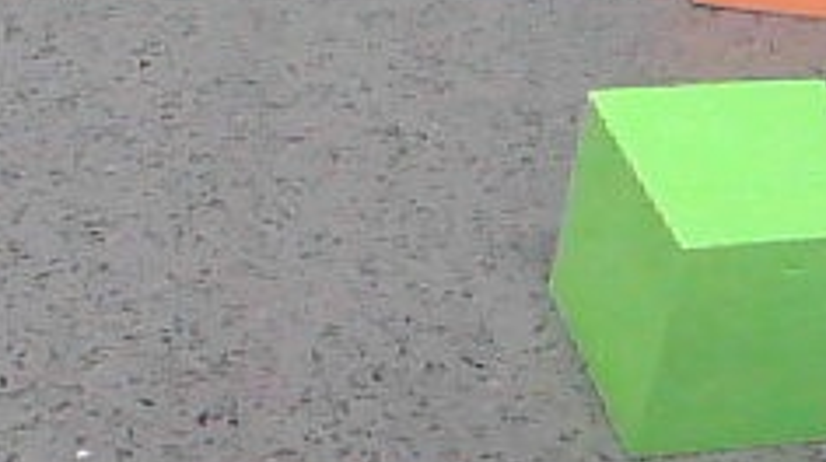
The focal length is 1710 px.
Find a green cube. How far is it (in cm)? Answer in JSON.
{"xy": [743, 236], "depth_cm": 36.1}
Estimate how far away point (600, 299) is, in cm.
40.4
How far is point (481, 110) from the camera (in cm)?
50.4
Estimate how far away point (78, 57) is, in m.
0.512
